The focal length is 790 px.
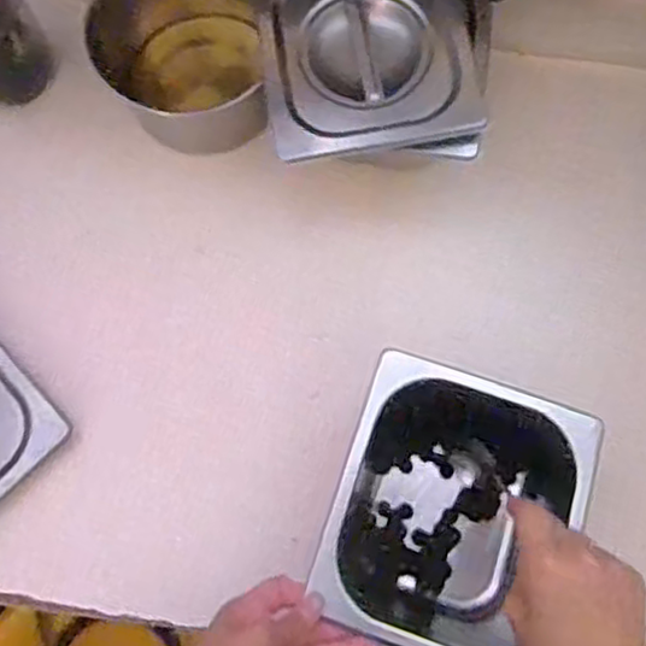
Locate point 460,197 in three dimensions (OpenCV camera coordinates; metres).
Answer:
(0.124, -0.113, 0.695)

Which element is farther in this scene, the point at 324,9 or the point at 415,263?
the point at 415,263

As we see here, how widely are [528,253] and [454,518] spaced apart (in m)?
0.25

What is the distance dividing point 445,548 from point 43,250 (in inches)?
15.51

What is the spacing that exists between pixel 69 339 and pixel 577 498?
0.40 meters

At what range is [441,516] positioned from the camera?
0.63 m

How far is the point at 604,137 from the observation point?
67.9 cm

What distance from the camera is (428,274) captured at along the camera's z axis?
0.71 m

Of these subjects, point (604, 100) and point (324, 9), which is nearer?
point (324, 9)

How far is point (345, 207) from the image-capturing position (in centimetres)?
68.1

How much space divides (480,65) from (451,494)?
331 millimetres

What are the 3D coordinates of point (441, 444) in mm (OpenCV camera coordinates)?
(93, 91, 634)

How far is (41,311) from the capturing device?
655 mm

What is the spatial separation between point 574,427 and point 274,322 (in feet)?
0.85

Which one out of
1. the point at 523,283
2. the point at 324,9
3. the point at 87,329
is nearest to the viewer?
the point at 324,9

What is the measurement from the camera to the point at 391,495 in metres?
0.63

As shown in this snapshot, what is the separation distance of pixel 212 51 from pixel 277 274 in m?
0.21

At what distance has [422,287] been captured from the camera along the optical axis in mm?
714

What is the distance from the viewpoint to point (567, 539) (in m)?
0.46

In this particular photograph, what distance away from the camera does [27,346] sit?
650 millimetres

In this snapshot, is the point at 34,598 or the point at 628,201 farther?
the point at 628,201

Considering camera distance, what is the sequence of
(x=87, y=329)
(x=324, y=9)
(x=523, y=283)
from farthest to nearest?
(x=523, y=283) → (x=87, y=329) → (x=324, y=9)

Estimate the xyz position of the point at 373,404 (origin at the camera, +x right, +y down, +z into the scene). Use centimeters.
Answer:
(3.5, 5.2, 54.9)
